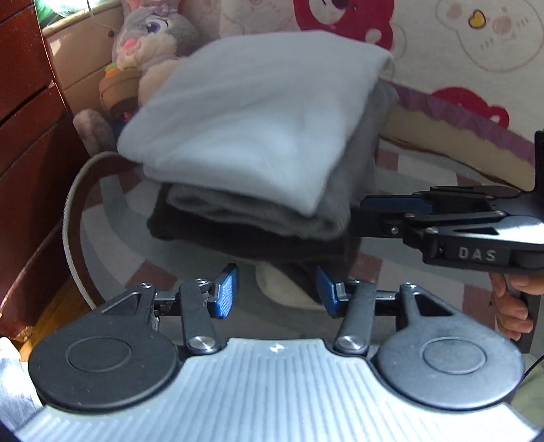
### i need the depth for the point at (101, 197)
Tell me briefly.
Roughly 331 millimeters.

### i need the depth for the point at (397, 130)
Tell me briefly.
Roughly 484 millimeters.

### i need the depth for the point at (92, 85)
Tell me briefly.
Roughly 438 millimeters.

### i need the depth for the point at (161, 247)
Tell me briefly.
Roughly 344 millimeters.

### i need the depth for the point at (309, 244)
Tell me briefly.
Roughly 213 millimeters.

### i need the depth for the point at (351, 323)
Tell me briefly.
Roughly 68 millimeters.

